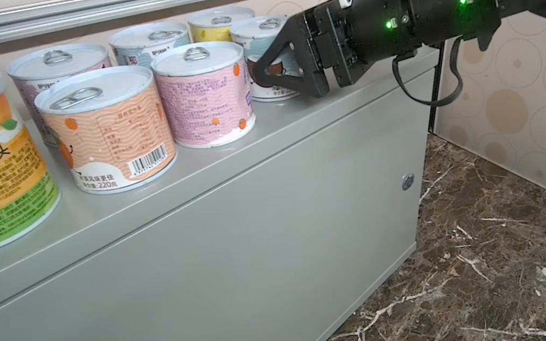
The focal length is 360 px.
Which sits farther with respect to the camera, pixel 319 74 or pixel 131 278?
pixel 319 74

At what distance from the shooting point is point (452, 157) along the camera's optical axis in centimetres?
82.6

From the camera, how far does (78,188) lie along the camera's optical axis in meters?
0.29

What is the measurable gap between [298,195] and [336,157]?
0.194ft

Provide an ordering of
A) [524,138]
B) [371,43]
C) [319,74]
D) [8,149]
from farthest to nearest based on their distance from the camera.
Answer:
[524,138]
[319,74]
[371,43]
[8,149]

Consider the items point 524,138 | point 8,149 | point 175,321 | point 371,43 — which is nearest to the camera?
point 8,149

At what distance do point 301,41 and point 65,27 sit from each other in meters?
0.33

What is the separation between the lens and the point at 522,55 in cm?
70.3

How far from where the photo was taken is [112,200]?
0.28 meters

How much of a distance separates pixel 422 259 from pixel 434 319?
11.1 cm

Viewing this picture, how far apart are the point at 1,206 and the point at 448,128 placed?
0.98m

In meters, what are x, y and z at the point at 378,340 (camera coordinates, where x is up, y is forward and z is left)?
(-0.234, 0.519, -0.159)

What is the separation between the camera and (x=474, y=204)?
2.283 feet

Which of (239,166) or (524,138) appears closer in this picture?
(239,166)

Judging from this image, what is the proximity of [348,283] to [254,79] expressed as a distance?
31.2cm

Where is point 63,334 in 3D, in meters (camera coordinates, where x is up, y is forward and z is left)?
(-0.105, 0.279, 0.140)

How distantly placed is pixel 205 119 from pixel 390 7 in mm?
170

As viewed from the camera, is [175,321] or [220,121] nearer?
[220,121]

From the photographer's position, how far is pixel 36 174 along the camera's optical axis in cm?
26.2

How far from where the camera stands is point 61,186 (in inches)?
11.67

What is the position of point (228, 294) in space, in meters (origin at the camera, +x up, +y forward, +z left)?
(-0.113, 0.366, 0.039)

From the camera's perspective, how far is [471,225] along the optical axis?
65.4cm

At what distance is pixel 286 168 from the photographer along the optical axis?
1.141ft
